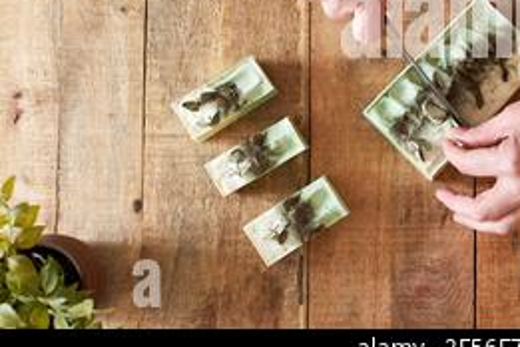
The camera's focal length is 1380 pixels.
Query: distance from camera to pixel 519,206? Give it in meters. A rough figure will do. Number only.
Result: 1.8
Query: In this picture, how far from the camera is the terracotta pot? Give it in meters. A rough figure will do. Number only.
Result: 1.8
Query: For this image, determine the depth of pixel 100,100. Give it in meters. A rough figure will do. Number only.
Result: 1.8
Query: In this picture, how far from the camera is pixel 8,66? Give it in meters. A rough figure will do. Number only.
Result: 1.8
